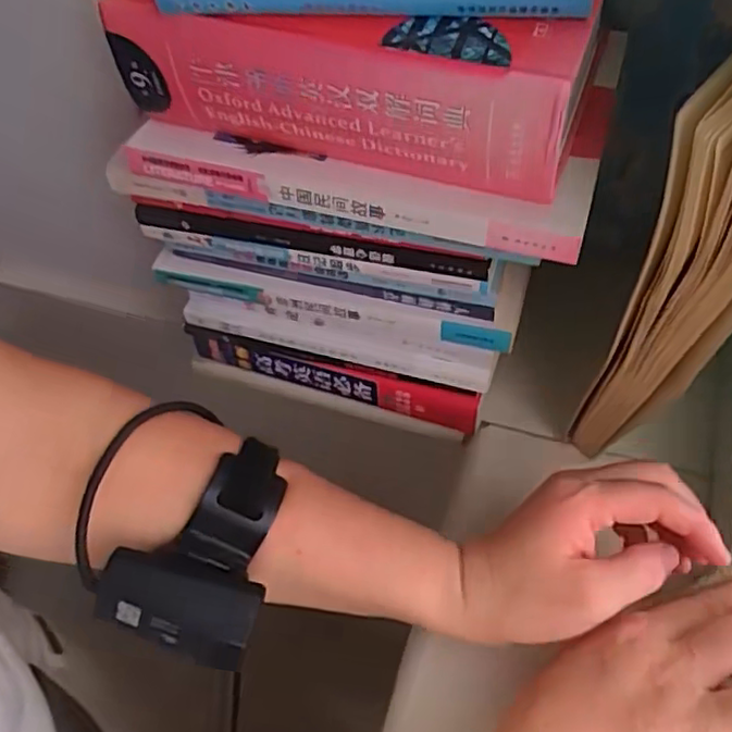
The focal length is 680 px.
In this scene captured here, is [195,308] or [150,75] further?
[195,308]

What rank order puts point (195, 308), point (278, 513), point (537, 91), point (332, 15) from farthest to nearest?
point (195, 308) → point (278, 513) → point (332, 15) → point (537, 91)

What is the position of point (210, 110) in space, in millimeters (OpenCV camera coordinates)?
(-75, -124, 326)

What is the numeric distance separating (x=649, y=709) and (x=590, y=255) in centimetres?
36.8

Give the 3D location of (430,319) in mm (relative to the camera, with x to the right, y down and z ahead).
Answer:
(38, -28, 400)

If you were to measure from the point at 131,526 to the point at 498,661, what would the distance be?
0.204 metres

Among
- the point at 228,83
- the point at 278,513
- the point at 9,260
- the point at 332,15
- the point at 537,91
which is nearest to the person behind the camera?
the point at 537,91

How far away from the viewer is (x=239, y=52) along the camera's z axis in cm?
29.1

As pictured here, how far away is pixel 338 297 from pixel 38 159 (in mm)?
271

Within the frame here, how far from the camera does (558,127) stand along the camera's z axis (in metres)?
0.260

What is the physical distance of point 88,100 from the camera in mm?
450

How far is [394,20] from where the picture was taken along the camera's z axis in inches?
10.77

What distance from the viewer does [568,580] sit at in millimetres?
314

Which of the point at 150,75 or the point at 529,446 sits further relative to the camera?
the point at 529,446

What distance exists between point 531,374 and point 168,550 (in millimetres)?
460

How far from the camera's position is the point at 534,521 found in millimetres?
329

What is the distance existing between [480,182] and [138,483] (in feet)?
0.690

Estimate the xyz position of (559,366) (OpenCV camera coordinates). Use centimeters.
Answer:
(19.5, -0.1, 67.8)

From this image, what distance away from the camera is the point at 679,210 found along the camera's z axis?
27.3 centimetres

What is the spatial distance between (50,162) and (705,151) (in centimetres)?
45.6

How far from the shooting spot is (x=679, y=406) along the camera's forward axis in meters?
0.484

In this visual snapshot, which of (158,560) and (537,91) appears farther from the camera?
(158,560)

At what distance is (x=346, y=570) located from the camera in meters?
0.338
